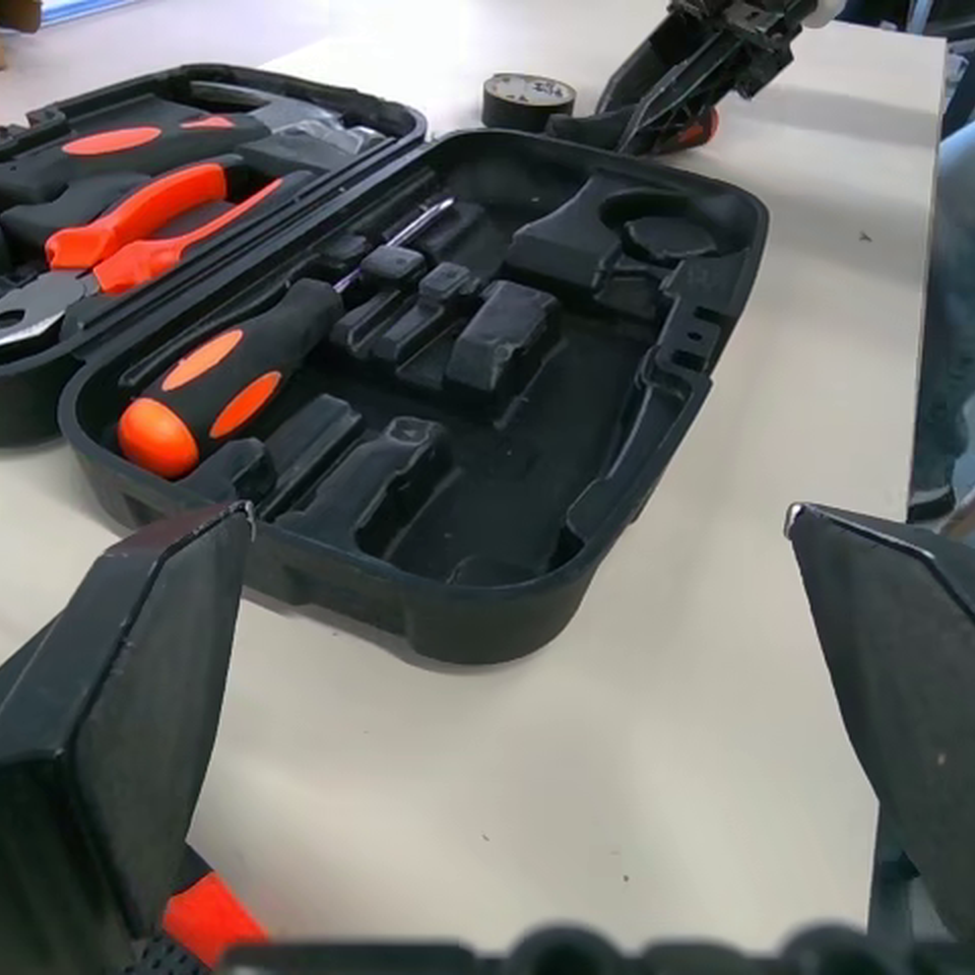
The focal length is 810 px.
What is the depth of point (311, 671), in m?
0.170
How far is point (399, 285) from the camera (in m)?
0.258
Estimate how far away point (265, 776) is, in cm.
14.9
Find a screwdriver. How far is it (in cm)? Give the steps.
Location: (218, 386)
Edges: (219, 333), (272, 395)
Span in the image = √((272 - 219)² + (395 - 333)²) = 82 px
Real span ≈ 2.3 cm
Distance = focal length × real span / span in the image = 810 × 2.3 / 82 = 22.7 cm
